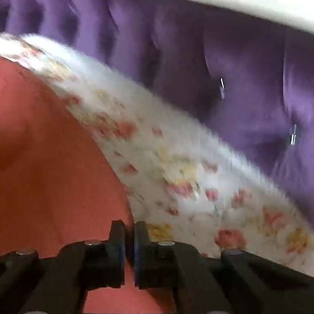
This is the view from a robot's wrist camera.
The surface at (254,169) or the purple tufted headboard at (312,117): which one is nearer the camera? Answer in JSON.
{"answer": "purple tufted headboard at (312,117)"}

Figure out whether the surface at (116,19) or the surface at (161,144) is nearer the camera. Answer in JSON.
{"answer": "surface at (161,144)"}

How far is the surface at (285,133) from me, looking through this camera in mm? Answer in JSON.
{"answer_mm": 271}

Which of the surface at (312,37) and the surface at (185,98) is the camera farther from? Answer in JSON.
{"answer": "surface at (185,98)"}

Camera distance of the floral sheet at (167,159) in mm? Answer in JSON.
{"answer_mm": 289}

Depth estimate for the surface at (41,128), please. Use mm. Answer in JSON.
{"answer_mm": 289}

how far the purple tufted headboard at (312,117) from the surface at (254,169)
Use mm. Answer in JSON.
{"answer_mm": 78}

